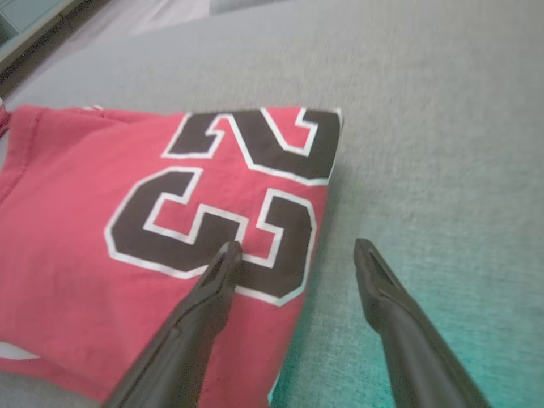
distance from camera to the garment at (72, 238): 11.8 centimetres
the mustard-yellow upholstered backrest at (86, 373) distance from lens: Not found
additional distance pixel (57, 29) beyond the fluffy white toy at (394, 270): No fluffy white toy in view
